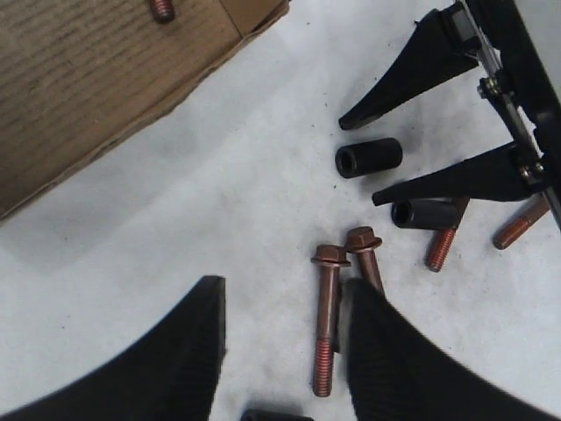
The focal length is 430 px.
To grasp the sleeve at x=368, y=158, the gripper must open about 0.017 m.
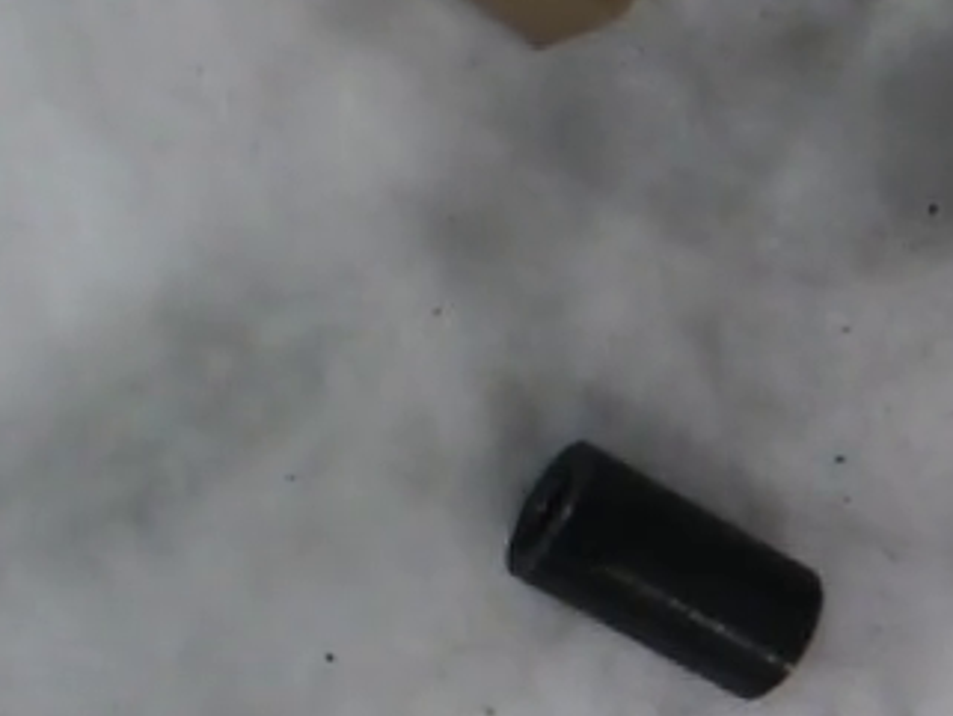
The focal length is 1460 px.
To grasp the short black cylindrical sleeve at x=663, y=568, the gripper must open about 0.016 m.
